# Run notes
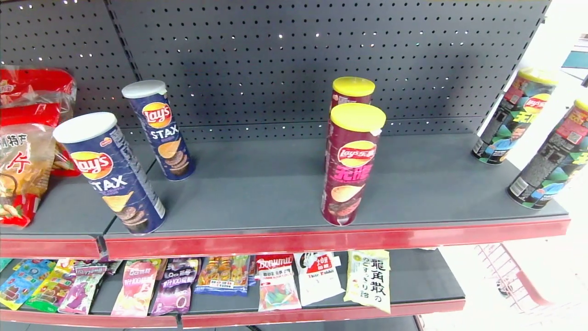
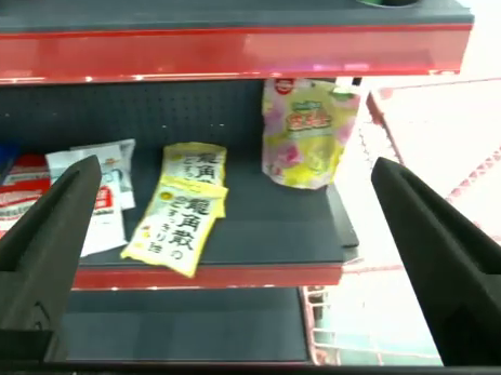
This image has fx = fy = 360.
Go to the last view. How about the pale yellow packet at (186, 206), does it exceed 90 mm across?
yes
